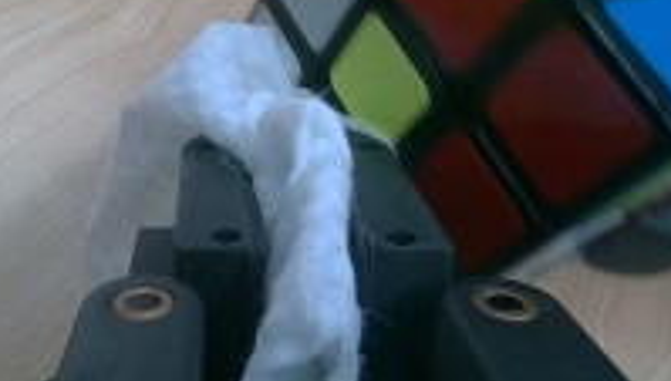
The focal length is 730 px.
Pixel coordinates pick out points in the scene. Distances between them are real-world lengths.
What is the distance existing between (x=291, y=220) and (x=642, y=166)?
1.43 inches

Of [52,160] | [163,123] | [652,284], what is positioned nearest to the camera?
[163,123]

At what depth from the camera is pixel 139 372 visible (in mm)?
61

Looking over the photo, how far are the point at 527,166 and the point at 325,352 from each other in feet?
0.107

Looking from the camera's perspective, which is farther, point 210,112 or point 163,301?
point 210,112

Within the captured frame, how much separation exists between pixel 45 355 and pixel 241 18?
0.135 meters

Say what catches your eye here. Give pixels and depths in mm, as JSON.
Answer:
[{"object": "white wipe", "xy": [291, 268], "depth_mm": 80}]

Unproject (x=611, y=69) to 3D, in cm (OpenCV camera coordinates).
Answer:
(2.7, -1.2, 7.7)

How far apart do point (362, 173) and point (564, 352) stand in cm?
3.4

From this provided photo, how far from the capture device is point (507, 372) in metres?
0.066

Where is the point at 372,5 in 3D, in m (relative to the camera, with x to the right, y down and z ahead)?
(0.005, -0.025, 0.102)

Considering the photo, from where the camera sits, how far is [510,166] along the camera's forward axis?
91 millimetres

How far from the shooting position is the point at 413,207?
0.093 m

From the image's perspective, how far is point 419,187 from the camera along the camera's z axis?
0.320 feet

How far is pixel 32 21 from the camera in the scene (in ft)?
0.712

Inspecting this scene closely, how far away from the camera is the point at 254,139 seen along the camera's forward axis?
0.097m

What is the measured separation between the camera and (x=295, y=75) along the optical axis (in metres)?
0.111

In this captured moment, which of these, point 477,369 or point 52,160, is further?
point 52,160
